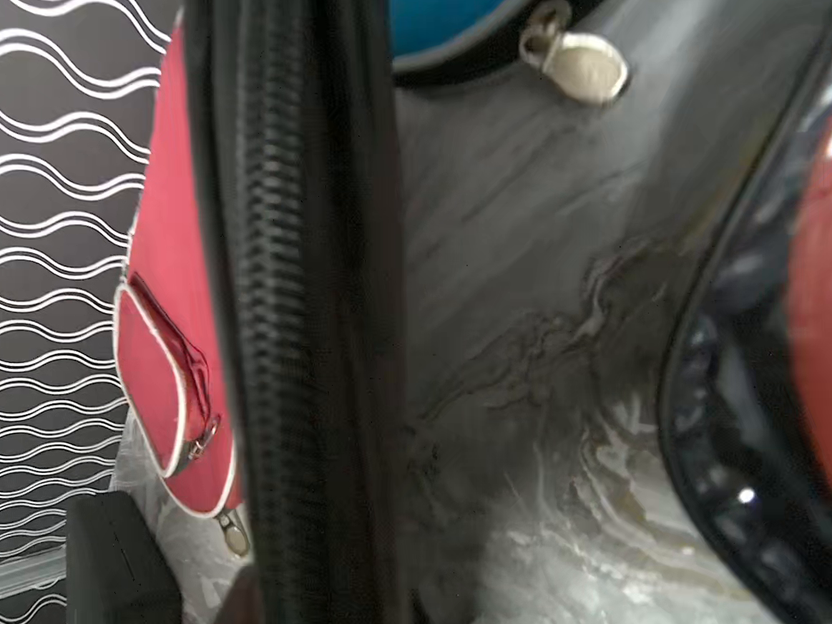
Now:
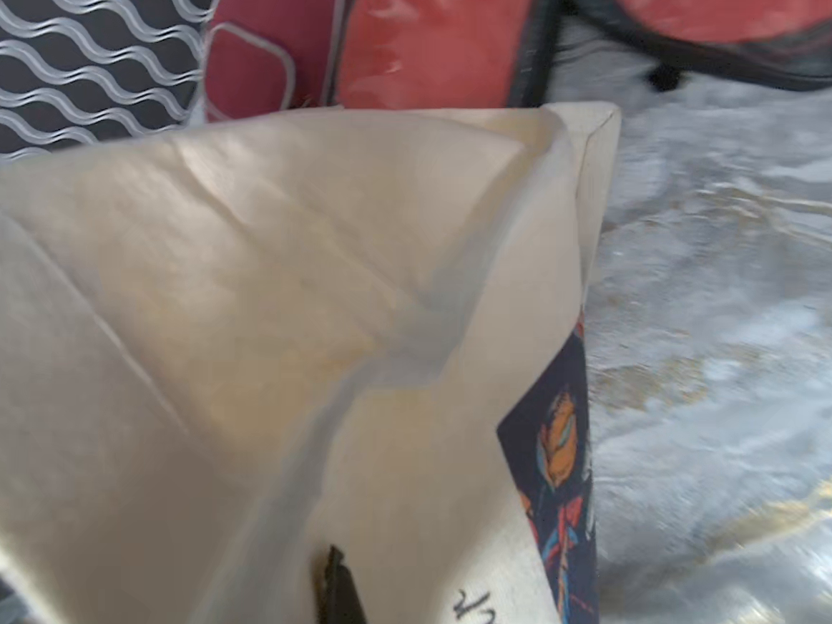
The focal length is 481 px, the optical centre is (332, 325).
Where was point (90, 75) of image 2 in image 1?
[2, 321]
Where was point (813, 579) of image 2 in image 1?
out of view
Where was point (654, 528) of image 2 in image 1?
out of view
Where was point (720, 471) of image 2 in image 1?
out of view
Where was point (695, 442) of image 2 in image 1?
out of view
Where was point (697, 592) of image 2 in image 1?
out of view
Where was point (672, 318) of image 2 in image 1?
out of view
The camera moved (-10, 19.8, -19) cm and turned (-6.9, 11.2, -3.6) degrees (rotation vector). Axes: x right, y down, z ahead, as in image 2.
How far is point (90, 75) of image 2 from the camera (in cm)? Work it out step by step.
Same point in image 1: (2, 321)
Lens distortion: small, but non-square pixels can throw off triangulation
Depth by eye ~ 56.3 cm
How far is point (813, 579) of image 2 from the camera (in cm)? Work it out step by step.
Same point in image 1: out of view, so can't triangulate
Depth by eye ~ 25.3 cm
